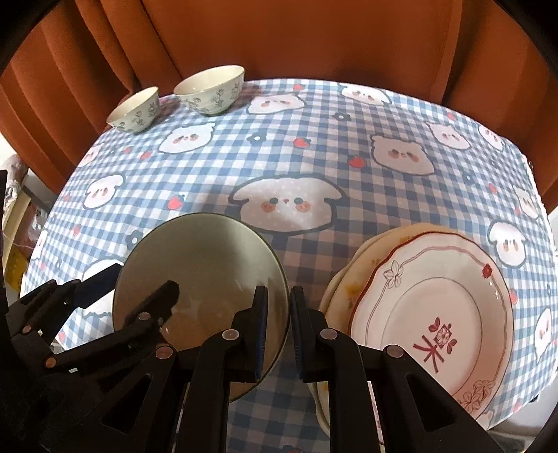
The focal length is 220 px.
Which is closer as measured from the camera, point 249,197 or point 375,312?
point 375,312

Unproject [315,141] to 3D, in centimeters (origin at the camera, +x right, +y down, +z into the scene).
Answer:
(5.3, -13.5, 27.3)

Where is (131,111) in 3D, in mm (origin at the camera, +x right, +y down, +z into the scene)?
(-265, -234, 273)

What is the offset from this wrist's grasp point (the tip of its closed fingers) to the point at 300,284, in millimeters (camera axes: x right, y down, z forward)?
(20, 4, 61)

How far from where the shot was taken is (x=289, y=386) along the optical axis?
0.495 feet

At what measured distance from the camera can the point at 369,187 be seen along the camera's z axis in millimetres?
232

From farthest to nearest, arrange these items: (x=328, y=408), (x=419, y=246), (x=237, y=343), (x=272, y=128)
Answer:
(x=272, y=128) > (x=419, y=246) > (x=328, y=408) > (x=237, y=343)

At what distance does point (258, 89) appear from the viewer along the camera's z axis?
0.368 m

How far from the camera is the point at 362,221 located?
0.212 m

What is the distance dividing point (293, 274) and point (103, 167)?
43.6cm

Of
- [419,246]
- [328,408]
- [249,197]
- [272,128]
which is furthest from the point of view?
[272,128]

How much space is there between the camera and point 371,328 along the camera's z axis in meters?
0.126

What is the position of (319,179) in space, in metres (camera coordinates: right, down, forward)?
(0.050, -0.069, 0.241)

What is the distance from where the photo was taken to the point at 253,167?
259 millimetres

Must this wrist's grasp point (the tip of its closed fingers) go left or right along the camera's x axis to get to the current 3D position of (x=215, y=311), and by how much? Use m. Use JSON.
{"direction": "left", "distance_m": 0.048}

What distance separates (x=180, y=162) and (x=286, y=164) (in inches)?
6.21

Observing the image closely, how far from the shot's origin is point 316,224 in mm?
216

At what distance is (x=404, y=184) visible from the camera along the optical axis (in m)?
0.231

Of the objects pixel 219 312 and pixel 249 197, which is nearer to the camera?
pixel 219 312

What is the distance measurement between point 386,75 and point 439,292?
1.403 feet

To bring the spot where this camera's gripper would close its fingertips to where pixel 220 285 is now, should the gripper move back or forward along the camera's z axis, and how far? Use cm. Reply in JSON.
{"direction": "forward", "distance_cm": 2.9}

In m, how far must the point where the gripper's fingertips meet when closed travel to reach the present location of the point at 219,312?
0.056

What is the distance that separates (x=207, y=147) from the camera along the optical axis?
0.289 meters

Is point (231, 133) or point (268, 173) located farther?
point (231, 133)

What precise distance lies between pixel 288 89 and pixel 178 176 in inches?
11.21

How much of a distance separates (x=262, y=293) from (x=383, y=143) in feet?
0.932

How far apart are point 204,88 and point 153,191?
0.233 metres
